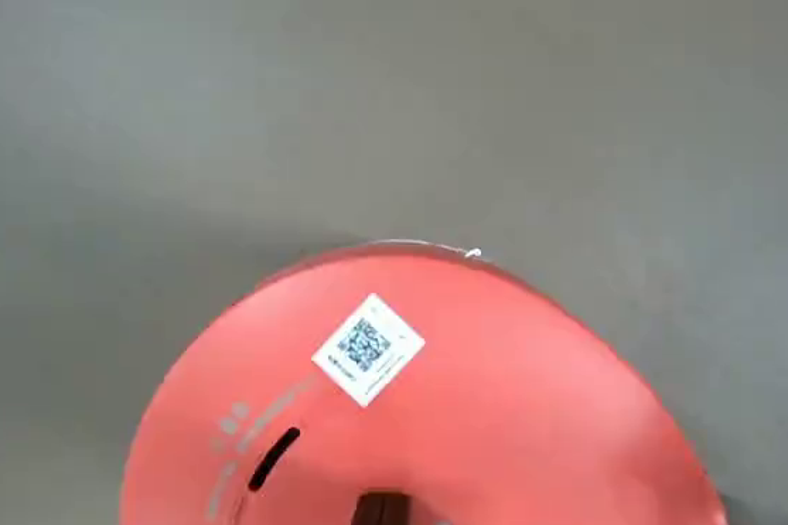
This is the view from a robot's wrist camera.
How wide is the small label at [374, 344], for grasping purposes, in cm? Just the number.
2.6

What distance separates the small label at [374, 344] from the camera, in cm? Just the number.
15.2

